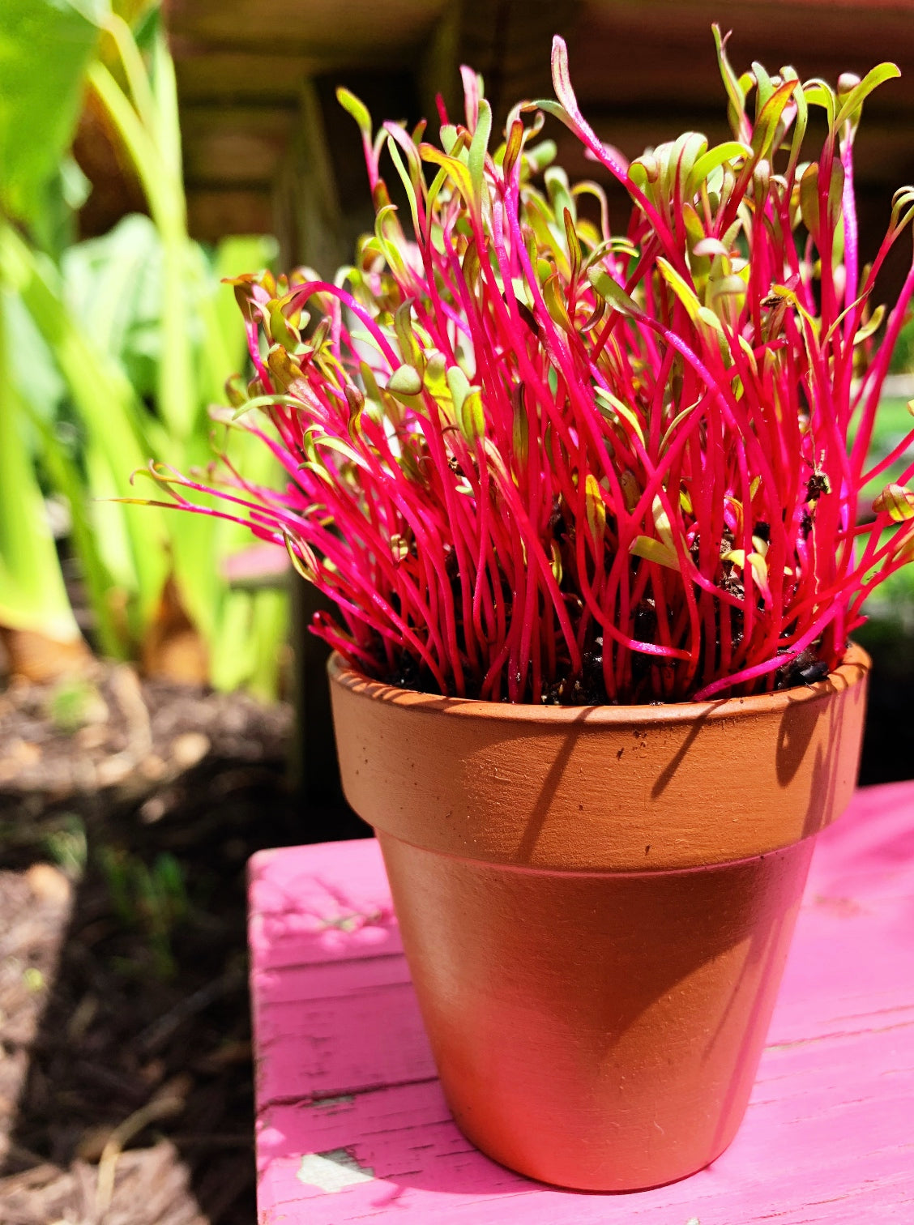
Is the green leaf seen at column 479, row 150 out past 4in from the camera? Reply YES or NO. YES
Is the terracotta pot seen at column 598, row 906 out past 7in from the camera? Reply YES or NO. YES
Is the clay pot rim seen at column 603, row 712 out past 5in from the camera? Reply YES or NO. YES
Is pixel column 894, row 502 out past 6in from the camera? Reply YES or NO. YES
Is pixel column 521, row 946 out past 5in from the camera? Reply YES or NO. YES
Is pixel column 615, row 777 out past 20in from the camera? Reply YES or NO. NO
